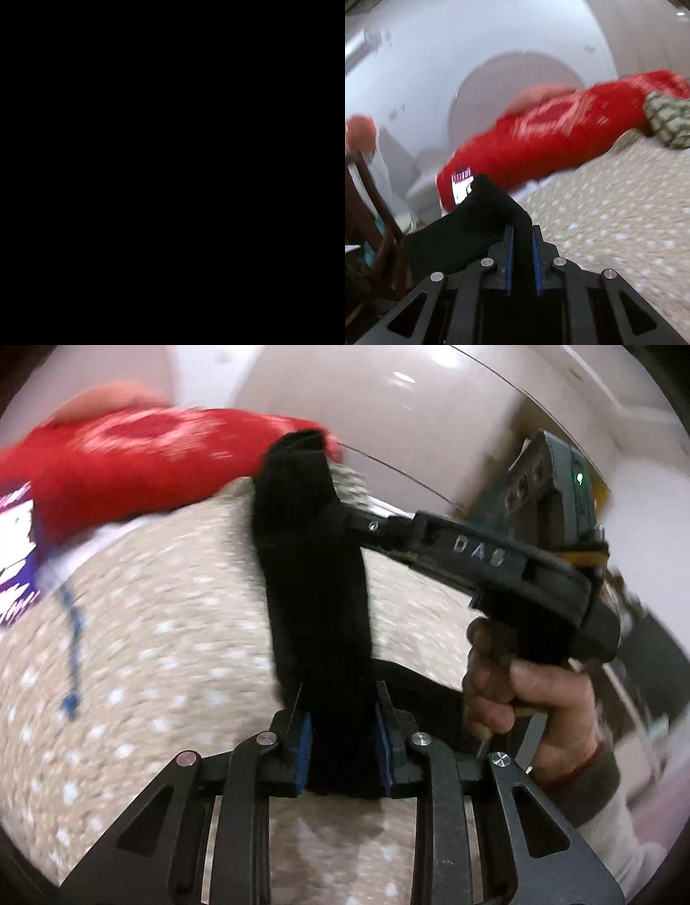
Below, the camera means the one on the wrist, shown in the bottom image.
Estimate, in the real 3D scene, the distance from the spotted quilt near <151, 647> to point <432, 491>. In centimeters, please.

Roughly 222.0 cm in a straight line.

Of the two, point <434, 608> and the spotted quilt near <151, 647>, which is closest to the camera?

The spotted quilt near <151, 647> is closer.

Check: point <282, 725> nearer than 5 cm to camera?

no

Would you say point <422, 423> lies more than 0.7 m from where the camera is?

yes

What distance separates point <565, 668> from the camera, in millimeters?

Close to 88 mm.

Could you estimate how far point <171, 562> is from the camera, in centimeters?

Point <171, 562> sits about 29.8 cm away.

